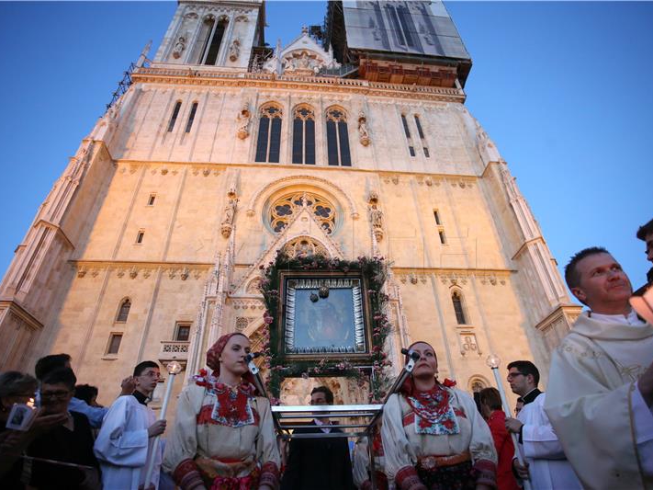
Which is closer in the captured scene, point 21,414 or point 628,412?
point 628,412

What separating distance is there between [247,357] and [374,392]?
2644 mm

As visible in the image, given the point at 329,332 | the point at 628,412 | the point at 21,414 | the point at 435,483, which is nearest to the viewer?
the point at 628,412

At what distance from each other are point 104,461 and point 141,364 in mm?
1086

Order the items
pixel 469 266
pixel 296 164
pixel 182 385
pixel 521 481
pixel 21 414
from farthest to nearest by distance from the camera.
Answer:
pixel 296 164
pixel 469 266
pixel 182 385
pixel 521 481
pixel 21 414

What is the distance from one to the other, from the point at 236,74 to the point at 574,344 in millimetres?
21177

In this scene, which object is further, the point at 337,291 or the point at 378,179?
the point at 378,179

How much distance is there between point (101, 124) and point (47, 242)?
636cm

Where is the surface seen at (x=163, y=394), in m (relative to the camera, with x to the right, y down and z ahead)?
(-4.55, 4.17, 10.15)

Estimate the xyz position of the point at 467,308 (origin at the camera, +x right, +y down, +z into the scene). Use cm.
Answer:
(485, 218, 1244)

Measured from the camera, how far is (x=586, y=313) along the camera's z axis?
86.2 inches

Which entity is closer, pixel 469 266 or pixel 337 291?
pixel 337 291

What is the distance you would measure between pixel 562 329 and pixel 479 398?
8174 millimetres

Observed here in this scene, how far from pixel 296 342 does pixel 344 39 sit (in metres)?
30.0

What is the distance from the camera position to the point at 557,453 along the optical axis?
9.16 feet

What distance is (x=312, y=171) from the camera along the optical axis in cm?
1575

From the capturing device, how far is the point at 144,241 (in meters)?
12.9

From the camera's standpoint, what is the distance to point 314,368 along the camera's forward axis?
4.52 metres

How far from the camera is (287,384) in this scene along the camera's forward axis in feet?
34.0

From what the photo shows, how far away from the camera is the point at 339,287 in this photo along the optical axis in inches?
205

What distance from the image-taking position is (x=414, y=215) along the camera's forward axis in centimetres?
1477

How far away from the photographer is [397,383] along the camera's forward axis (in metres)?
2.98

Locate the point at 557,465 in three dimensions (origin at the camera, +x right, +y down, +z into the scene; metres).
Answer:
(1.82, 1.73, 2.84)
